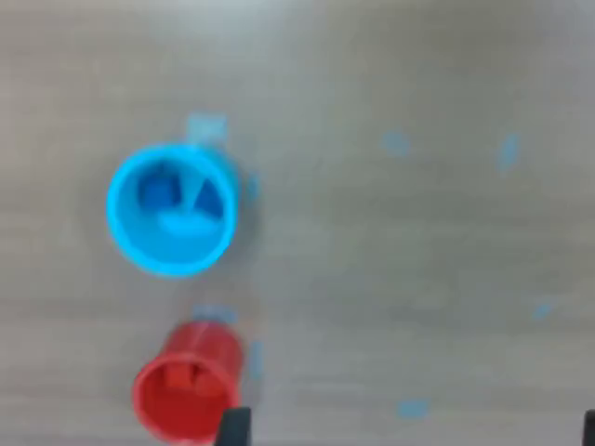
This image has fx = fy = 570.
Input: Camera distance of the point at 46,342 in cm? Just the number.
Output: 57.2
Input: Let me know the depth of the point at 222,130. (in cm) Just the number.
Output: 48.2
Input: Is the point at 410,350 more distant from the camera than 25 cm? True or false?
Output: True.
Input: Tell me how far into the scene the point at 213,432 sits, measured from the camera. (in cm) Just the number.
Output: 52.0
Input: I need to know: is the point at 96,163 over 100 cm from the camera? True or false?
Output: False.
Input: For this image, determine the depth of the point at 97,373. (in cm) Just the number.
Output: 58.3
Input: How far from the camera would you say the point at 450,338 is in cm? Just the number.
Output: 54.4
